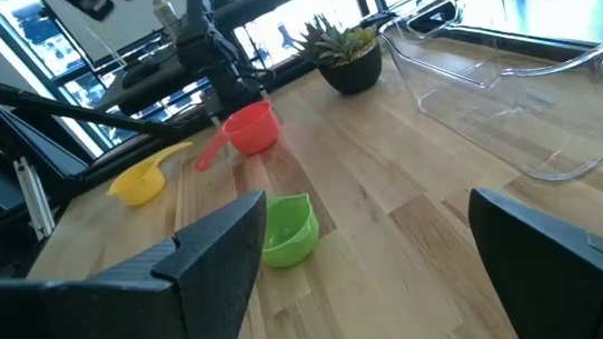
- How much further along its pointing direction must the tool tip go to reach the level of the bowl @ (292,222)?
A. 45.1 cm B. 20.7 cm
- B
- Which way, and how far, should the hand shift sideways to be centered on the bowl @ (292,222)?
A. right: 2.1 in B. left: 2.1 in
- B
